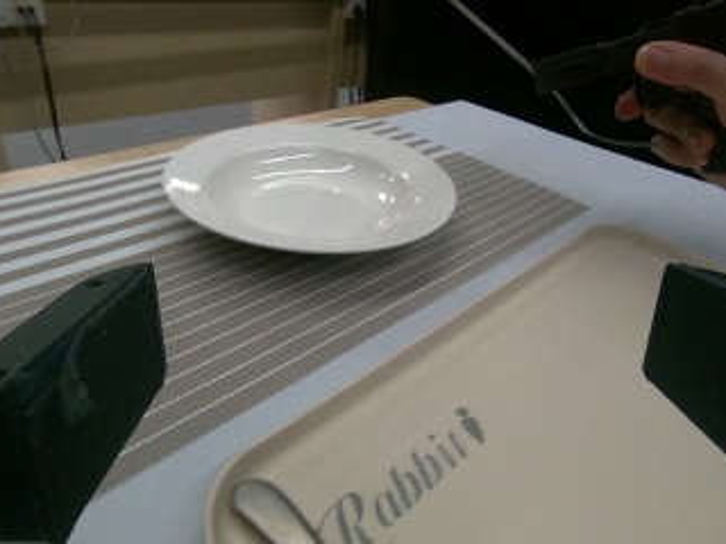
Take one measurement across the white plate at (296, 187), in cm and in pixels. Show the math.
Physical size: about 20.4 cm
Edge pixels: (166, 189), (452, 189)
Size in pixels = 452 - 166 = 286 px
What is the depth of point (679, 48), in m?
0.30
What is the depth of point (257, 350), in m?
0.26
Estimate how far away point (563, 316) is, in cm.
30.9
